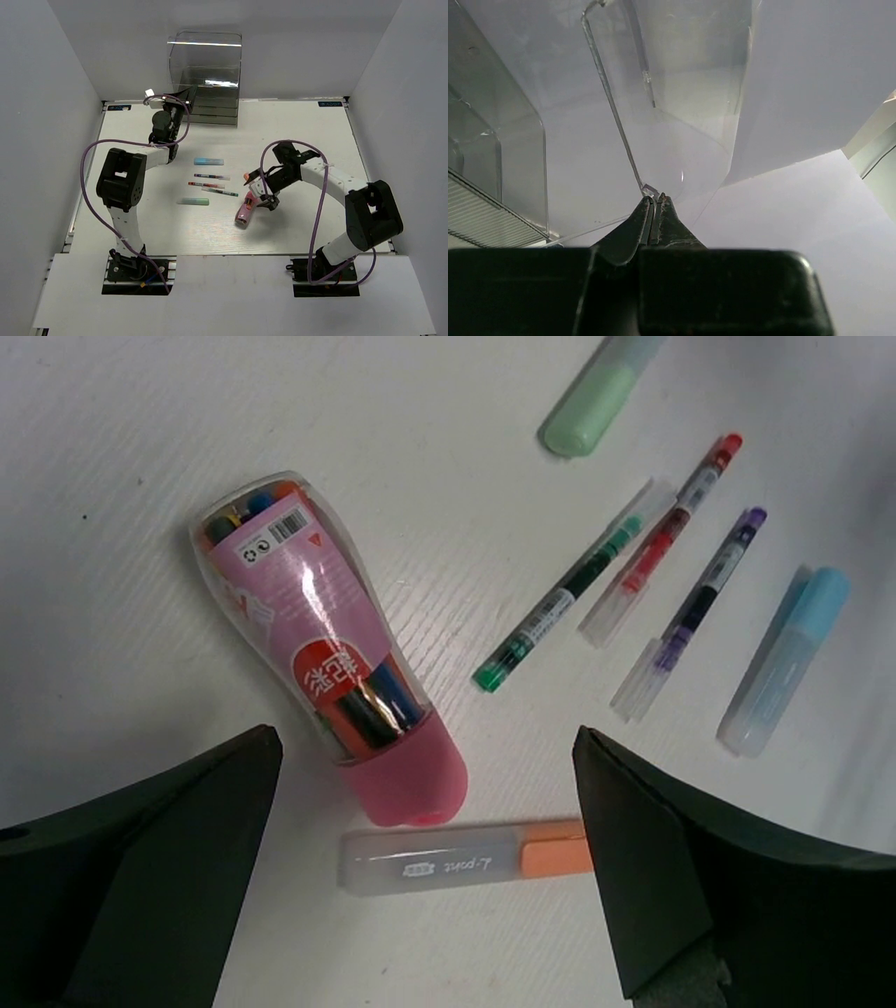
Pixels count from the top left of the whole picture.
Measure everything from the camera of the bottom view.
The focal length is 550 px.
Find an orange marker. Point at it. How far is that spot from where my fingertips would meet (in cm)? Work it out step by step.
Where the fingertips would meet: pixel (424, 741), depth ≈ 14.9 cm
Orange marker: pixel (462, 854), depth ≈ 22.9 cm
Ahead = object depth − fingertip depth = 22.9 − 14.9 = 8.0 cm
Right of the fingertips ≈ 1.2 cm
Down from the fingertips ≈ 5.6 cm
Straight-line distance = √(ahead² + right² + down²) = √(8.0² + 1.2² + 5.6²) = 9.8 cm
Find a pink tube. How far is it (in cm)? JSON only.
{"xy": [338, 673], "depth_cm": 17.8}
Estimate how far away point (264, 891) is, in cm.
20.9
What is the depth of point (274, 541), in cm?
16.5
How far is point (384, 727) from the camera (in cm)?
18.5
